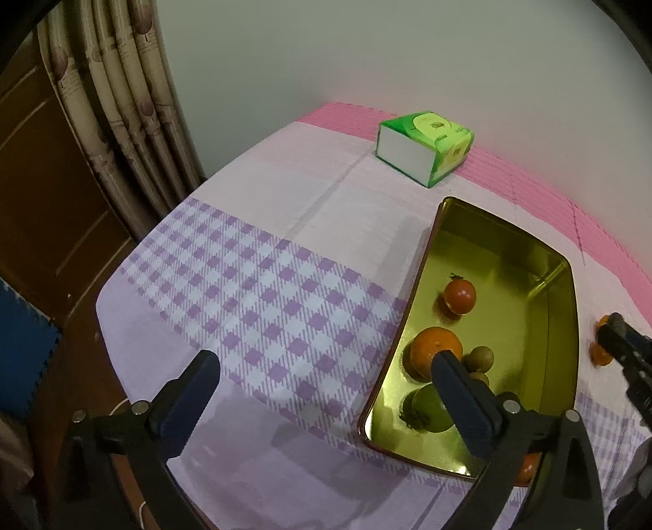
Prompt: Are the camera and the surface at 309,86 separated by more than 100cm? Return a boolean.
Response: False

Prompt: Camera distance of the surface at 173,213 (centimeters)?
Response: 29.0cm

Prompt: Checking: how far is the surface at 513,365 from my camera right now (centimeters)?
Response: 17.8cm

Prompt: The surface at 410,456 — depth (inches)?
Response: 5.6in

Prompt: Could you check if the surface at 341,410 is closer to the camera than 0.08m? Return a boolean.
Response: False

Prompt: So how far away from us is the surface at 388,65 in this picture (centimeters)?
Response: 37.6cm

